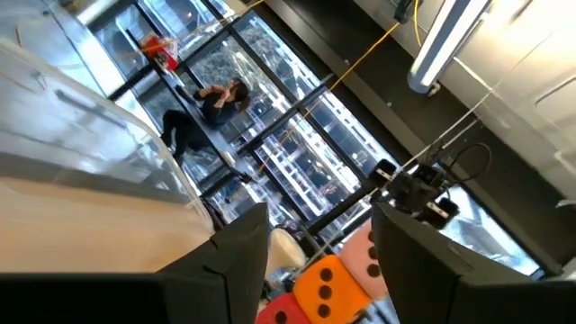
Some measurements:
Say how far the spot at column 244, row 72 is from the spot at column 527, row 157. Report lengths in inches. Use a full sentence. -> The vector from the spot at column 244, row 72 to the spot at column 527, row 157 has a length of 122.5 inches.
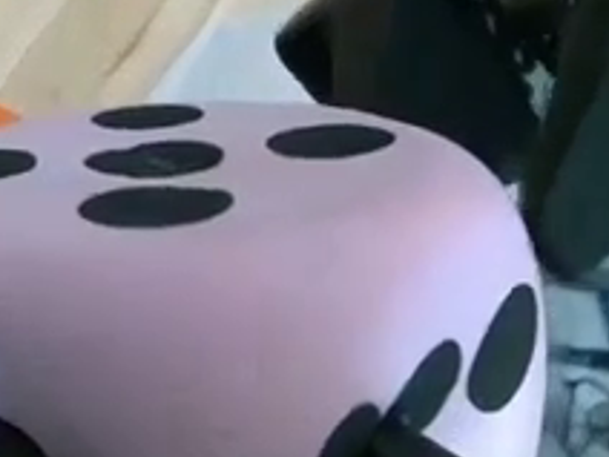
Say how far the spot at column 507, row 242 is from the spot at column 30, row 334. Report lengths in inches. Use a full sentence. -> The vector from the spot at column 507, row 242 to the spot at column 30, row 334 has a length of 2.2 inches.
